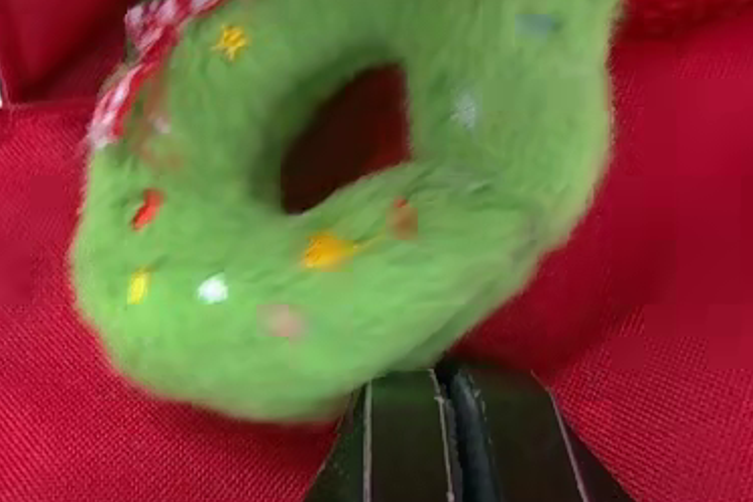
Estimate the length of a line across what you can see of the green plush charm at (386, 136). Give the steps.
Physical size ≈ 6.5 cm
Endpoints: (94, 116), (606, 151)
Size in pixels = √((606 − 94)² + (151 − 116)²) = 513 px
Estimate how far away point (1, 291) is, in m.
0.118
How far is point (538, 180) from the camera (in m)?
0.085
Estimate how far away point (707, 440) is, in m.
0.090
